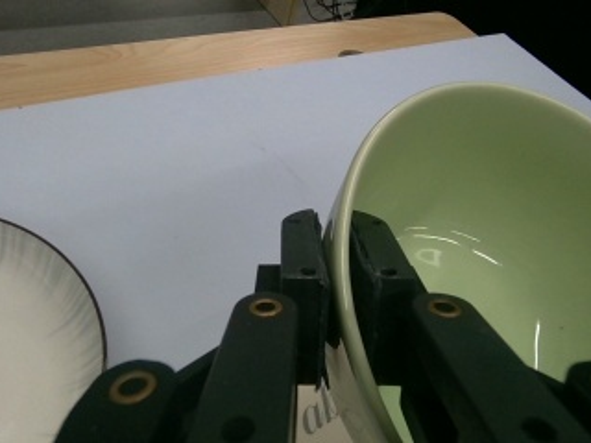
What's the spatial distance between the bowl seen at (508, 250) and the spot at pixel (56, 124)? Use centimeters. The Euclidean distance from the bowl seen at (508, 250) to the spot at pixel (56, 124) measures 29.5 cm.
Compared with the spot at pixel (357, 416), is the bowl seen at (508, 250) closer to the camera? no
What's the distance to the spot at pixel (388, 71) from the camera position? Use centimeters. As far as I can tell, the spot at pixel (388, 71) is 43.3 cm from the camera.
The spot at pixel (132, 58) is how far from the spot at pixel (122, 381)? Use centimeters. distance from the spot at pixel (122, 381) to the spot at pixel (132, 58) is roughly 39.0 cm
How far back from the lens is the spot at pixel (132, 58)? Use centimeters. In camera coordinates, the spot at pixel (132, 58) has a depth of 37.8 cm.
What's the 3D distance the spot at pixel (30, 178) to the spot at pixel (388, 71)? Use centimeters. The distance from the spot at pixel (30, 178) to the spot at pixel (388, 71) is 35.2 cm.
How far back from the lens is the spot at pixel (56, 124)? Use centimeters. From the lens, the spot at pixel (56, 124) is about 28.3 cm away.
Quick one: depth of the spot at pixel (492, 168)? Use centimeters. From the lens, the spot at pixel (492, 168) is about 14.2 cm away.
